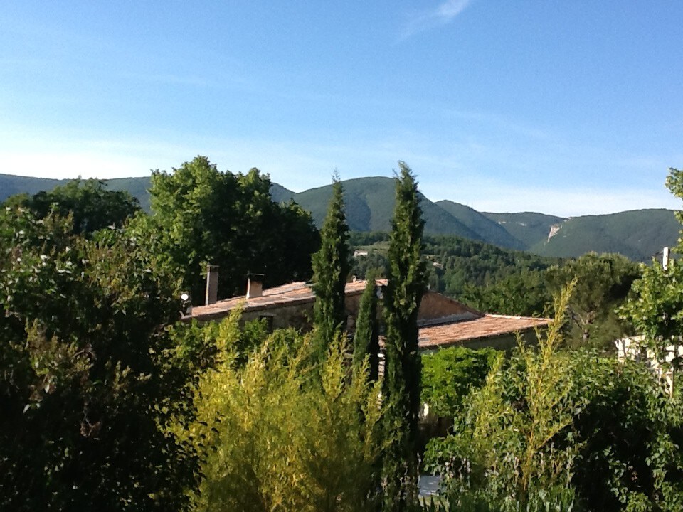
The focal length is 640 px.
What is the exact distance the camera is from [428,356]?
17125mm

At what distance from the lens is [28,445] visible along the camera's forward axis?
3561 mm

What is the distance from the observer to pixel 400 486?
7.33 m

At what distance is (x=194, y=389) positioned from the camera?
5883 mm

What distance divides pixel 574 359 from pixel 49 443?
21.5ft

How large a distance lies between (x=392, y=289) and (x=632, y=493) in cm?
605

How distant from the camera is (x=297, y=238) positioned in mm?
36375

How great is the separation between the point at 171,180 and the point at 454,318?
64.3 ft

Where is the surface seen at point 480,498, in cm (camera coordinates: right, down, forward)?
(141, 245, 645)

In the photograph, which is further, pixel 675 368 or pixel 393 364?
pixel 393 364

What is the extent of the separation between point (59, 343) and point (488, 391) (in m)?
5.29

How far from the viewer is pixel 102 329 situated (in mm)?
4148

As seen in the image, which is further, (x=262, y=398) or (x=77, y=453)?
(x=262, y=398)

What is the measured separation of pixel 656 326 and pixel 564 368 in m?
1.55

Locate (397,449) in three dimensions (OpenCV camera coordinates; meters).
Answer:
(1.01, 3.50, 11.57)

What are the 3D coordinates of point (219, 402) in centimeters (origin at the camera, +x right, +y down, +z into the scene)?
(-108, 130, 566)

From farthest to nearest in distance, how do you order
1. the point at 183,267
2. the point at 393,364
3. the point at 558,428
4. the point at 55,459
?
the point at 183,267 → the point at 393,364 → the point at 558,428 → the point at 55,459

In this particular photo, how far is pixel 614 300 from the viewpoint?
27.6m

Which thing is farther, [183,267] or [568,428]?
[183,267]

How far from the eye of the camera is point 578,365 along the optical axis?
815 cm

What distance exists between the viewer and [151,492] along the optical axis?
13.8 feet

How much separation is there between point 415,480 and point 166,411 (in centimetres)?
468

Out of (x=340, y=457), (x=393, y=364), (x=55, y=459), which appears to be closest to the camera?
(x=55, y=459)
